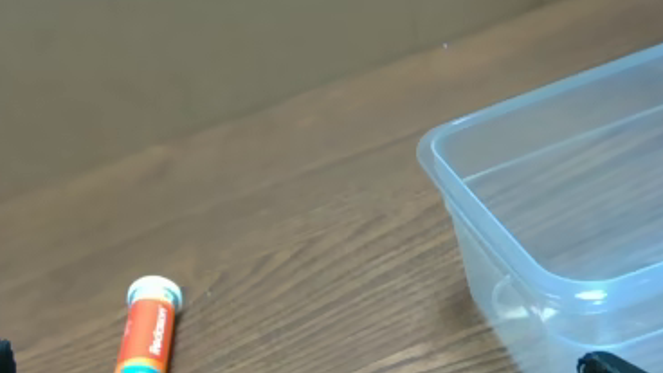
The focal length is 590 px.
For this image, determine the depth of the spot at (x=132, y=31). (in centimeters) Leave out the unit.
54.9
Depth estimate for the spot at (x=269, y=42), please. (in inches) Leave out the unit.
23.2
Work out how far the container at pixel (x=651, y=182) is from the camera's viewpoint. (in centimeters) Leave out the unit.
37.2
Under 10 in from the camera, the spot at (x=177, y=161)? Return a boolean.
False
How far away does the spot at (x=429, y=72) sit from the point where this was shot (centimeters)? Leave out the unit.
58.2
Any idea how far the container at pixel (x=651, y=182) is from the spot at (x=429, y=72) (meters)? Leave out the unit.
0.258
